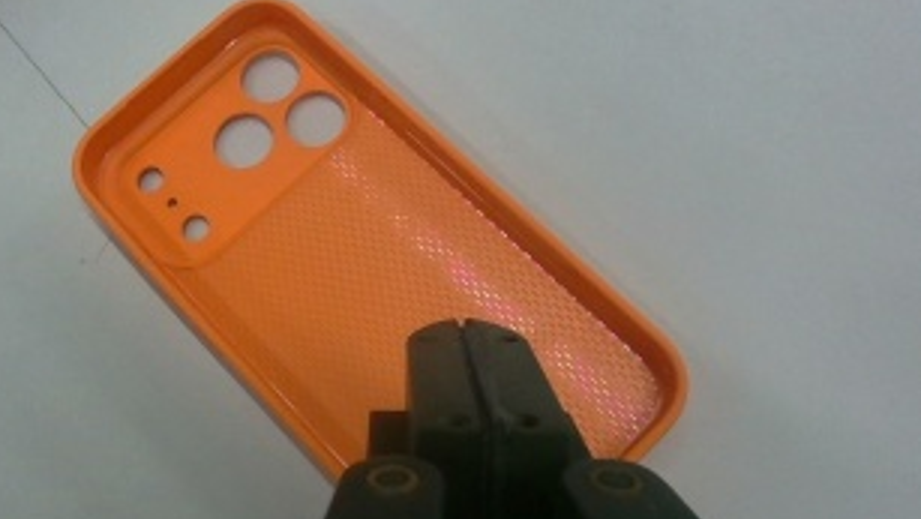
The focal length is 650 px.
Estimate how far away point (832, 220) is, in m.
0.16
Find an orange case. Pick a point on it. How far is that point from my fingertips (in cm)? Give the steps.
Where the fingertips would meet: pixel (452, 382), depth ≈ 11.2 cm
Orange case: pixel (367, 241), depth ≈ 16.7 cm
Forward = object depth - fingertip depth = 16.7 - 11.2 = 5.5 cm
Right of the fingertips ≈ -1.7 cm
Down from the fingertips ≈ -3.3 cm
Total distance = √(forward² + right² + down²) = √(5.5² + (-1.7)² + (-3.3)²) = 6.6 cm
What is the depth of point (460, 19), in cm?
18.1
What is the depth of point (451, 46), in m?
0.18
